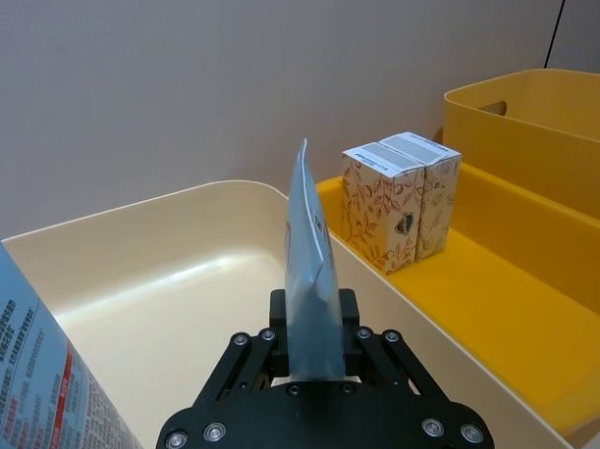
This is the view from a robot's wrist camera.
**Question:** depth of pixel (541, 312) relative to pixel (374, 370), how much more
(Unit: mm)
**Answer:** 156 mm.

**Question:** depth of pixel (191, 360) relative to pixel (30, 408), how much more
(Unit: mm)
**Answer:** 173 mm.

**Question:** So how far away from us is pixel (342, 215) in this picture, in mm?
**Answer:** 361 mm.

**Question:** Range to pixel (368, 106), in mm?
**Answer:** 391 mm.

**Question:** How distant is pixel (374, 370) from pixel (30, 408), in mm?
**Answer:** 111 mm.

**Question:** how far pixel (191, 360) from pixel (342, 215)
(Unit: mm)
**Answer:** 179 mm.

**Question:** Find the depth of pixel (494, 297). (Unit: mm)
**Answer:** 315 mm.

